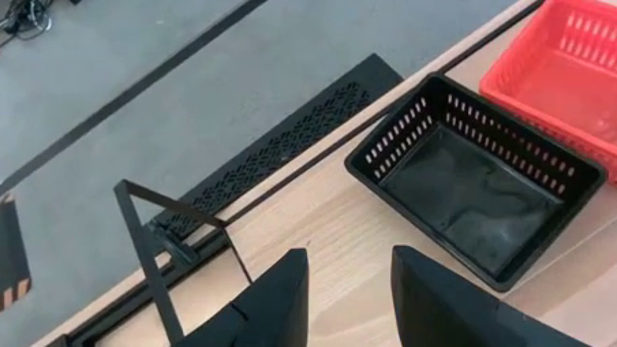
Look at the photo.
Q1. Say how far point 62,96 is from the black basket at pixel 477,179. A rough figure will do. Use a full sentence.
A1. In the real scene, point 62,96 and the black basket at pixel 477,179 are separated by 2.2 m, point to point.

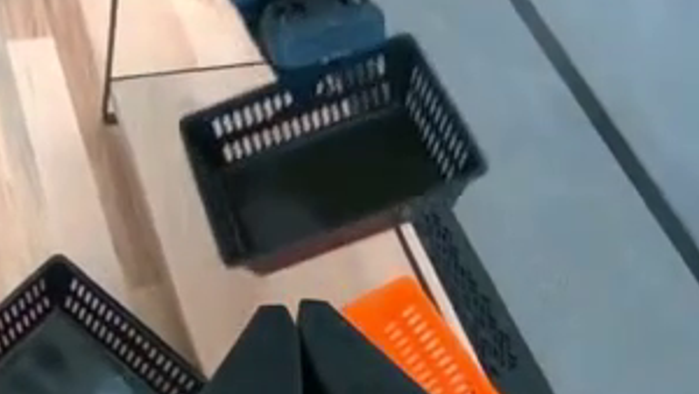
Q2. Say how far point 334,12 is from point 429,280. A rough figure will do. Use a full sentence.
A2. In the real scene, point 334,12 and point 429,280 are separated by 0.3 m, point to point.

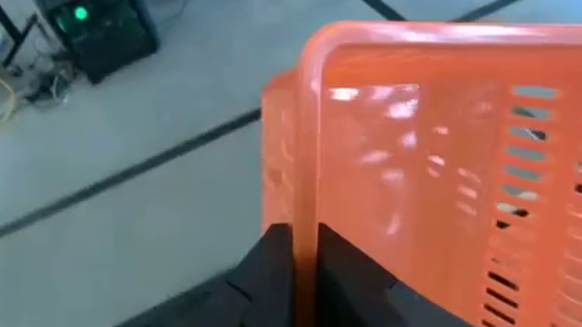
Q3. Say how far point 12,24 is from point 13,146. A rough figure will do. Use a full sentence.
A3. In the real scene, point 12,24 and point 13,146 are separated by 1.0 m, point to point.

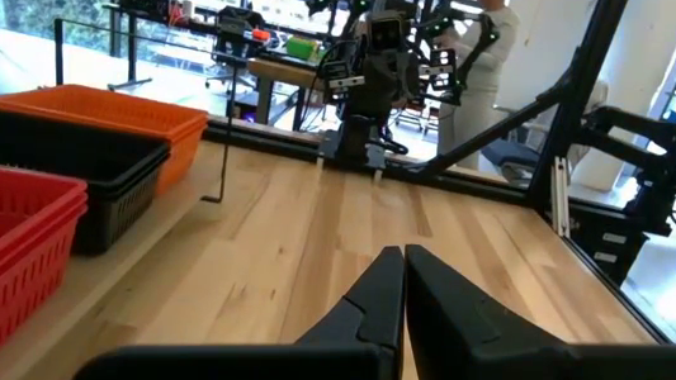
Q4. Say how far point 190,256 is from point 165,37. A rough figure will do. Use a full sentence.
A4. In the real scene, point 190,256 and point 165,37 are separated by 4.2 m, point to point.

